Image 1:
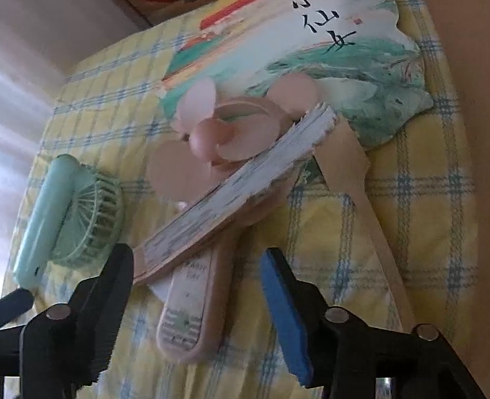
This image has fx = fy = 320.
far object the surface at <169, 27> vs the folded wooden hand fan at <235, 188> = surface at <169, 27>
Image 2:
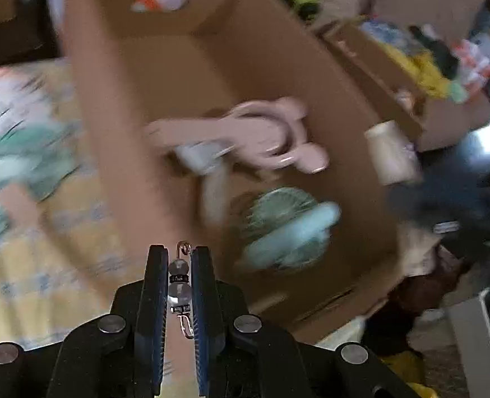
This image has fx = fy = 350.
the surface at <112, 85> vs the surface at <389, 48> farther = surface at <389, 48>
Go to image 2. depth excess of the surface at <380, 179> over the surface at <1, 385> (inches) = 11.0
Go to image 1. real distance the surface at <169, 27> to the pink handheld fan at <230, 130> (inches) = 7.3
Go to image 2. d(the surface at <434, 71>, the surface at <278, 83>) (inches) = 39.7
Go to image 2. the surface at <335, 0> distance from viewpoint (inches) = 37.2
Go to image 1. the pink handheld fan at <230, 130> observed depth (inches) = 6.4
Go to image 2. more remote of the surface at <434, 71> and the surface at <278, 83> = surface at <434, 71>
